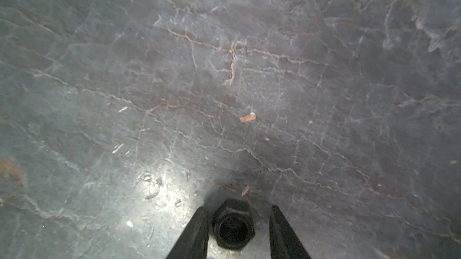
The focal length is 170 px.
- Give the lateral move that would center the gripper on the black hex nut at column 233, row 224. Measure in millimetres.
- left by 4 mm
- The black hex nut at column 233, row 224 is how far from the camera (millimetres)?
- 94 mm
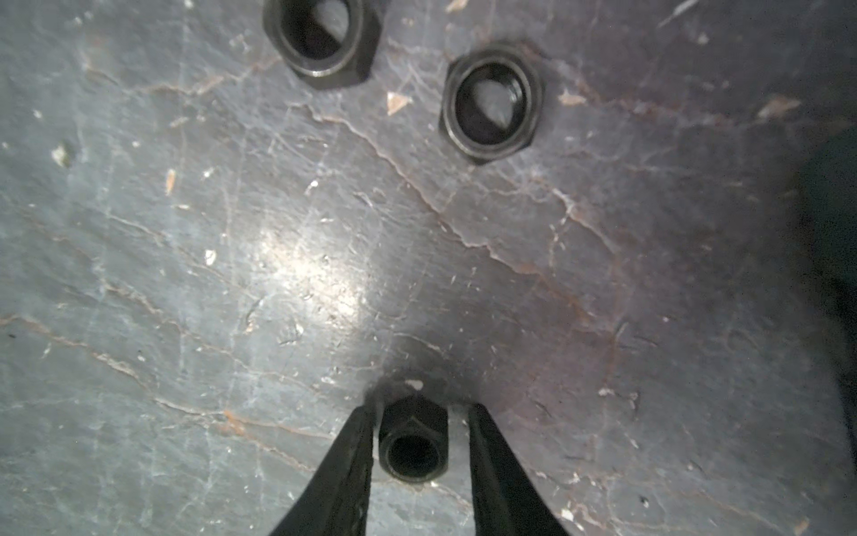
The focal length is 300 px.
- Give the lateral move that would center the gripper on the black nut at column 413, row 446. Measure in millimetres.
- left by 3 mm
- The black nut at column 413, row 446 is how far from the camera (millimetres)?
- 93 mm
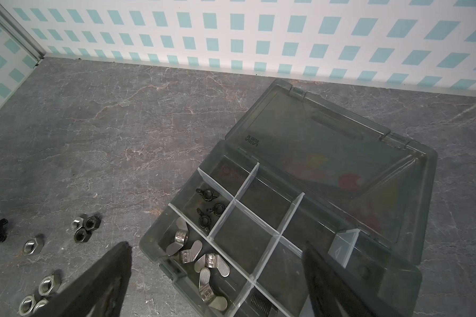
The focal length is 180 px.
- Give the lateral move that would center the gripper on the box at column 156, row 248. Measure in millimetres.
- left by 94 mm
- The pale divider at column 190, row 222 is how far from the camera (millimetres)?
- 245 mm
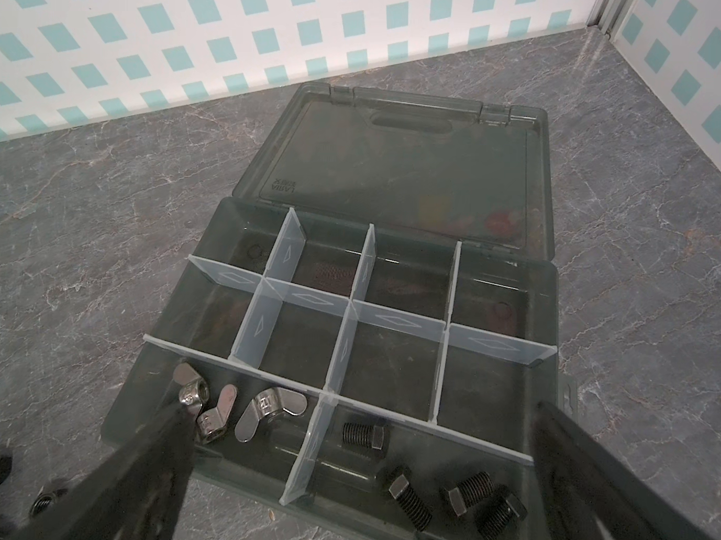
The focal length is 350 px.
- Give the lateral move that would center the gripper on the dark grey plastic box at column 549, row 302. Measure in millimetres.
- right by 143 mm
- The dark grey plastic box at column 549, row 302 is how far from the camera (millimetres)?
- 271 mm
